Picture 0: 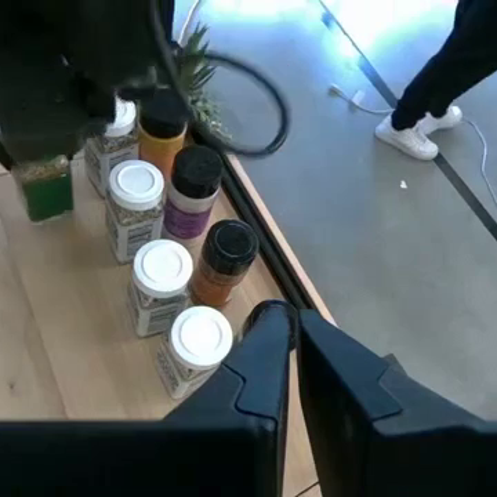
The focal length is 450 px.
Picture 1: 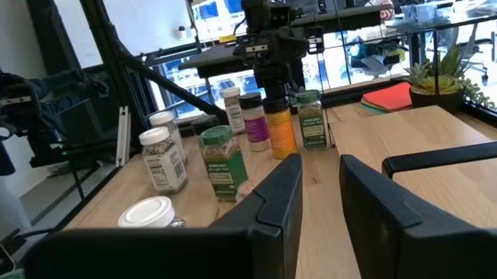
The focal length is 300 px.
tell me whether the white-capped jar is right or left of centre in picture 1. Left.
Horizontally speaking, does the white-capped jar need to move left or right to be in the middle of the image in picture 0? Right.
